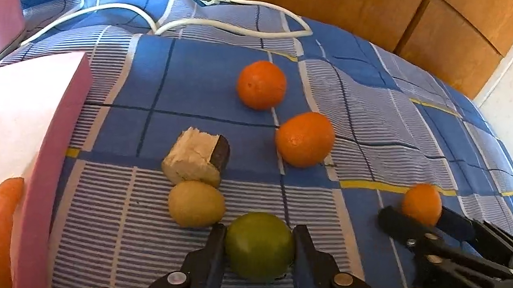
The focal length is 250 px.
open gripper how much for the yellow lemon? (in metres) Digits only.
0.028
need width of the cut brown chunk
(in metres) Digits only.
0.031
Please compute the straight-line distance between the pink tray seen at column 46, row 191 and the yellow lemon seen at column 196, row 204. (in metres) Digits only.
0.083
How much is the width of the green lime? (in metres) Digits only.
0.030
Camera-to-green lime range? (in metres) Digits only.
0.099
